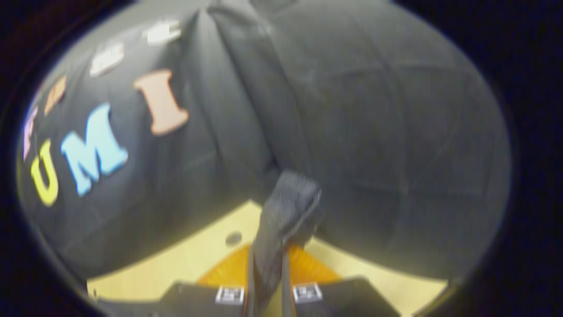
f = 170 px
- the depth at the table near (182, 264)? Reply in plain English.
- By my estimate, the table near (182, 264) is 0.324 meters from the camera.
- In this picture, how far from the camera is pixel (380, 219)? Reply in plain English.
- The camera depth at pixel (380, 219) is 0.461 meters.
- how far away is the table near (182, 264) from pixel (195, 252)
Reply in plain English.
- Taking depth into account, pixel (195, 252) and the table near (182, 264) are 0.065 meters apart.
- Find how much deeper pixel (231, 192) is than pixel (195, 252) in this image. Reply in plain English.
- Behind pixel (195, 252), at a greater camera distance, sits pixel (231, 192), by 0.268 meters.
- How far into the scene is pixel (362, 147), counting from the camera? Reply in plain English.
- By my estimate, pixel (362, 147) is 0.433 meters from the camera.
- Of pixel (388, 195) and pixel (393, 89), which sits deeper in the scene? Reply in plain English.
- Between pixel (388, 195) and pixel (393, 89), the greater distance from the camera belongs to pixel (388, 195).
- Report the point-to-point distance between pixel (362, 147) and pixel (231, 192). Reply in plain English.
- The estimated distance from pixel (231, 192) to pixel (362, 147) is 0.523 meters.
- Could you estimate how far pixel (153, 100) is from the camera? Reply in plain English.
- The camera sees pixel (153, 100) at a depth of 0.448 meters.
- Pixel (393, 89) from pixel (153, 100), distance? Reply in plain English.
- The estimated distance from pixel (153, 100) to pixel (393, 89) is 0.764 meters.
